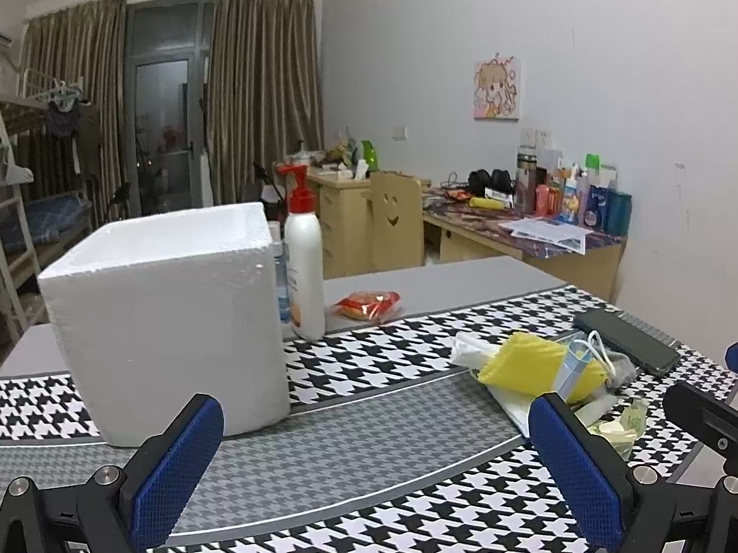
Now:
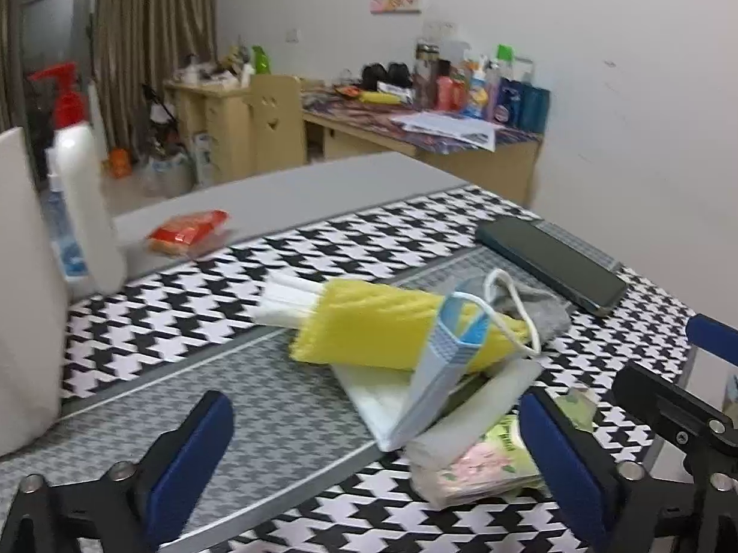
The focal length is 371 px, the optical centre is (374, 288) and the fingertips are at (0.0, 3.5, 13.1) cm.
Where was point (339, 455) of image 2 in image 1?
[501, 441]
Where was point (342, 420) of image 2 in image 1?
[500, 424]
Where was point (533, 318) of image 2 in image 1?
[613, 366]
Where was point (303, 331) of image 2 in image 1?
[487, 365]
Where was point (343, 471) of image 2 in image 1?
[503, 449]
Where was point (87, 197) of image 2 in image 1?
[315, 264]
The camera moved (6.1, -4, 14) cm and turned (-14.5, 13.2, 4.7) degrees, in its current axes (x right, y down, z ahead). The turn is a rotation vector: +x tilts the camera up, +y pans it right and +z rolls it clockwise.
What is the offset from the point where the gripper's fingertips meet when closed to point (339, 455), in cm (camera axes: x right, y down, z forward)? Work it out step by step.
In image 1: (501, 441)
Lens distortion: too large to triangulate
Estimated depth ≈ 17.7 cm
Right of the camera ≈ -1.8 cm
Down from the camera ≈ 8.6 cm
From the fingertips = (right, down, depth) − fingertips = (-1.8, 8.6, 17.7) − (0.0, 3.5, 13.1) = (-1.8, 5.1, 4.6) cm
Between the fingers? no
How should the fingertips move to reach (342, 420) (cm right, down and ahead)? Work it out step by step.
In image 1: (500, 424)
Lens distortion: too large to triangulate
Estimated depth ≈ 19.4 cm
Right of the camera ≈ -1.7 cm
Down from the camera ≈ 7.3 cm
From the fingertips = (right, down, depth) − fingertips = (-1.7, 7.3, 19.4) − (0.0, 3.5, 13.1) = (-1.7, 3.8, 6.3) cm
Between the fingers? no
